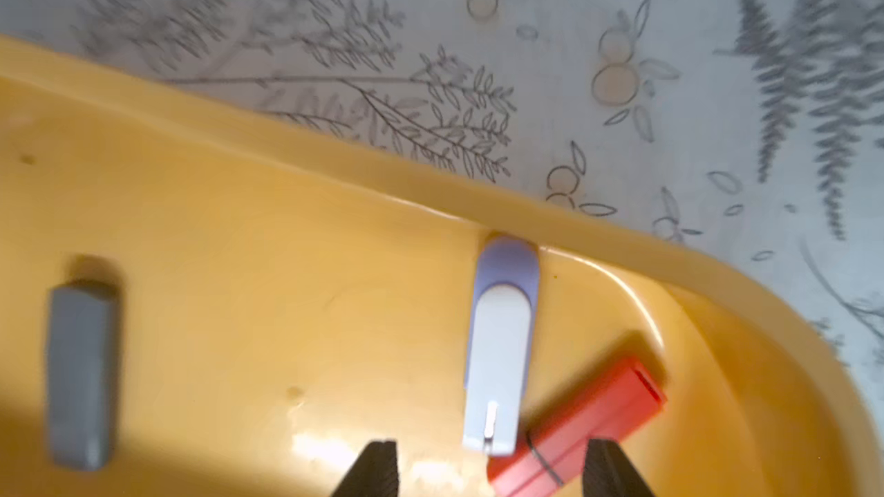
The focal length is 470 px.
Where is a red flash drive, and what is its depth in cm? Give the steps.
Pixel: (623, 398)
Endpoints: (498, 494), (651, 377)
Apparent span = √((651 − 498)² + (494 − 377)²) = 193 px
Real span ≈ 5.6 cm
Distance from the camera = focal length × real span / apparent span = 470 × 5.6 / 193 = 13.6 cm
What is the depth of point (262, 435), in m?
0.147
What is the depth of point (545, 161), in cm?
13.5
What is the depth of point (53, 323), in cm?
13.7
